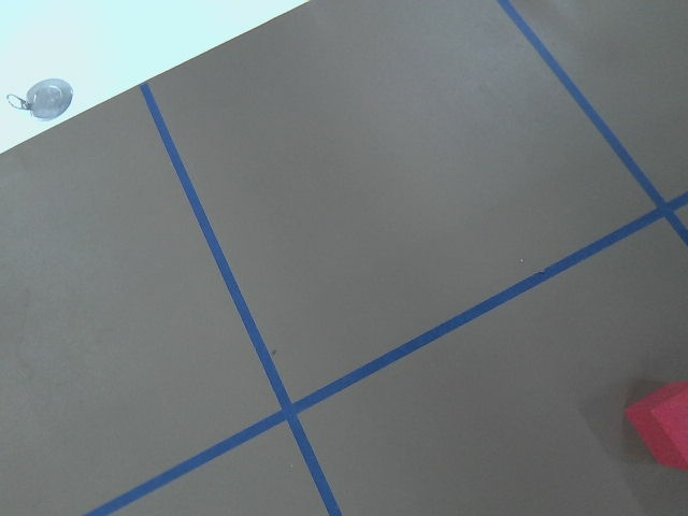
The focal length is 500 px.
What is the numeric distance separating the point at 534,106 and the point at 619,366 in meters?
0.269

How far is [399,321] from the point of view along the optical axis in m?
0.472

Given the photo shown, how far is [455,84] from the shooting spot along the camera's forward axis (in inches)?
21.09

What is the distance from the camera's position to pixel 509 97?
0.526m

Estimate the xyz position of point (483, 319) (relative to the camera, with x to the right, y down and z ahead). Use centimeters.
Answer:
(13.0, 5.6, 46.5)

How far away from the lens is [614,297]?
1.507 ft

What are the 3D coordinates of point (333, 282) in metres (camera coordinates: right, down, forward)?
(-0.010, 0.022, 0.489)

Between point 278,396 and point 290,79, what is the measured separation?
1.122 ft

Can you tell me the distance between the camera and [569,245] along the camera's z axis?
47.7 cm

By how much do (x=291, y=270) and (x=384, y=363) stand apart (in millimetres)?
128

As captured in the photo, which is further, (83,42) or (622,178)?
(83,42)

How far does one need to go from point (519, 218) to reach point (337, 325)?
8.12 inches

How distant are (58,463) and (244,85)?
0.428 metres

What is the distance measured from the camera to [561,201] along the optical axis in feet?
1.605

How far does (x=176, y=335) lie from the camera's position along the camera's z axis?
48.9 cm

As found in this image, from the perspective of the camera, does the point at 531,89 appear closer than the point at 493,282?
No

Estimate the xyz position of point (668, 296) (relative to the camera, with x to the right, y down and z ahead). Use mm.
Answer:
(296, 33, 455)

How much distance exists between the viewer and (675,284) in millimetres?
457

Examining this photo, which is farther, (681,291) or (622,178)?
(622,178)

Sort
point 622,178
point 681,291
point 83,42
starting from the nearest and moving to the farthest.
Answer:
point 681,291
point 622,178
point 83,42

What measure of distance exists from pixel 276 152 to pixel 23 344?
324 millimetres

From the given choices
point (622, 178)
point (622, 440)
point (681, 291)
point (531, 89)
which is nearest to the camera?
point (622, 440)

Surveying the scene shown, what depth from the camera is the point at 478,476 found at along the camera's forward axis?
0.429m
